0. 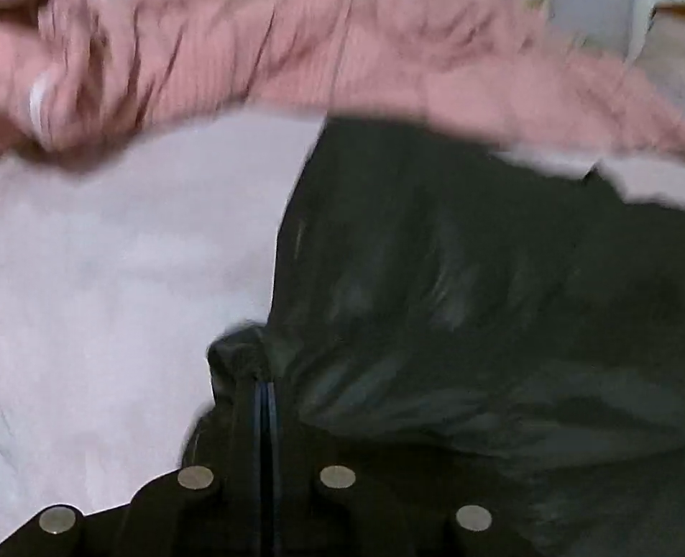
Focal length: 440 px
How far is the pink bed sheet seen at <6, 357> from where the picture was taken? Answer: Around 0.192 meters
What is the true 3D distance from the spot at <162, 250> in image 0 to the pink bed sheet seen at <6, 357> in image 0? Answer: Around 0.130 meters
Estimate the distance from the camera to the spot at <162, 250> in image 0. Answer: Around 0.286 meters
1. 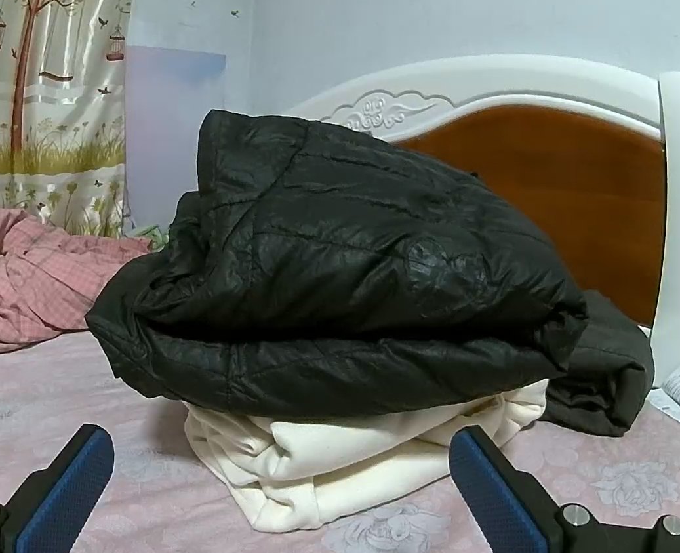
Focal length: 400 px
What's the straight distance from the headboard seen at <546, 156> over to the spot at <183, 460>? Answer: Around 0.662 meters
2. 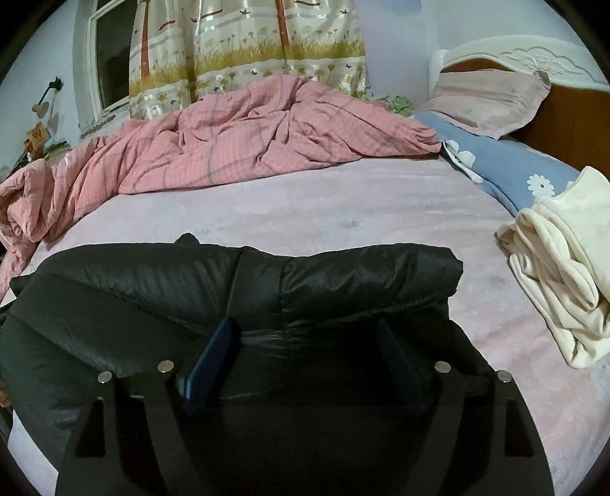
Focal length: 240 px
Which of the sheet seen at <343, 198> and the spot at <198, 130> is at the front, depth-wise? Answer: The sheet seen at <343, 198>
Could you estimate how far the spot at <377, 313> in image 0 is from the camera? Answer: Around 0.185 meters
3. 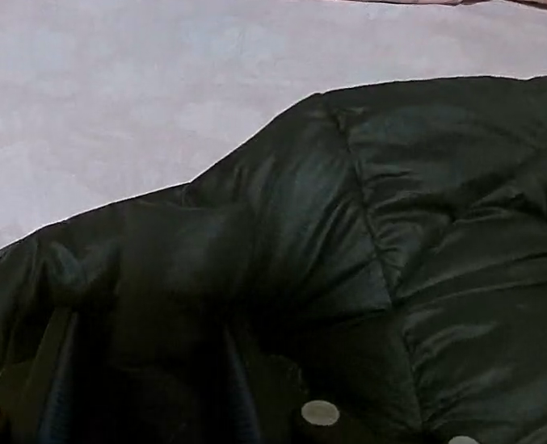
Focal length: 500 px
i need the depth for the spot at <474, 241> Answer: Around 0.182 meters
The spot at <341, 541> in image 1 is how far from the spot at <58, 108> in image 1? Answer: Around 1.354 meters
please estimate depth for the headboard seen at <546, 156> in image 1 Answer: Around 0.589 meters
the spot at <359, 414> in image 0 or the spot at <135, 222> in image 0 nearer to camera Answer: The spot at <359, 414> in image 0
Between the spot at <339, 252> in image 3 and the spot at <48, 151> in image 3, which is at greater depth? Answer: The spot at <48, 151> in image 3
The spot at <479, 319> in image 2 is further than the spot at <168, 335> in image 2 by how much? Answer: Around 0.024 meters
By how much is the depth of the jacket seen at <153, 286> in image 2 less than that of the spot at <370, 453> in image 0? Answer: 0.025 meters
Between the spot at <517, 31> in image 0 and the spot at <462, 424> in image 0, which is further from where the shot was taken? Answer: The spot at <517, 31> in image 0
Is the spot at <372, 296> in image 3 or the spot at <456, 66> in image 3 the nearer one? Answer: The spot at <372, 296> in image 3
